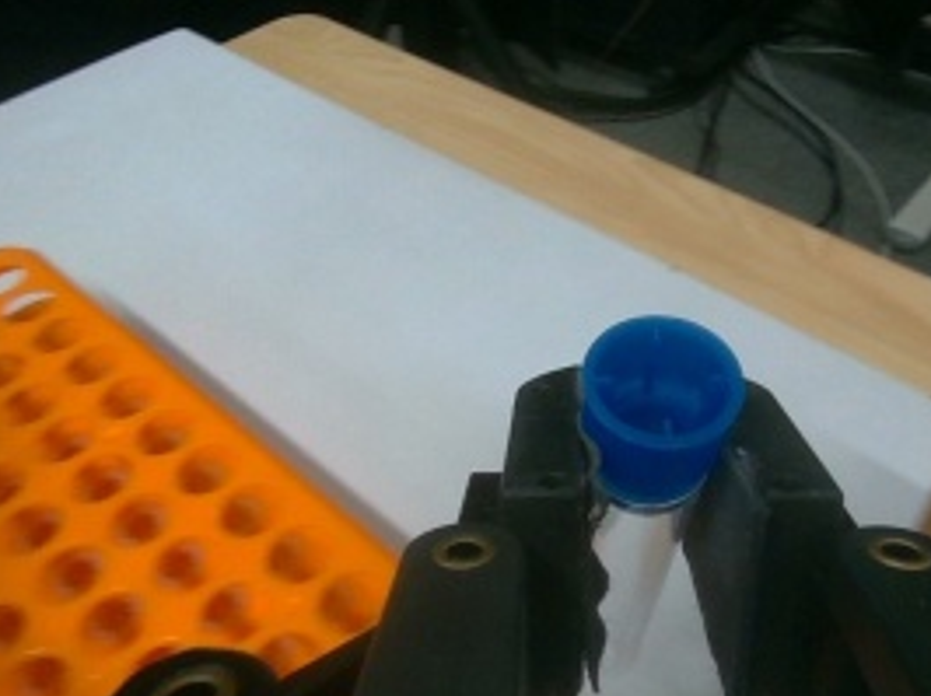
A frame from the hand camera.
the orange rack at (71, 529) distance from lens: 0.218 m.
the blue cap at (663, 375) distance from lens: 0.093 m.
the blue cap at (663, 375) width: 0.017 m.
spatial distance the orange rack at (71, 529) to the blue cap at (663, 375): 0.202 m.
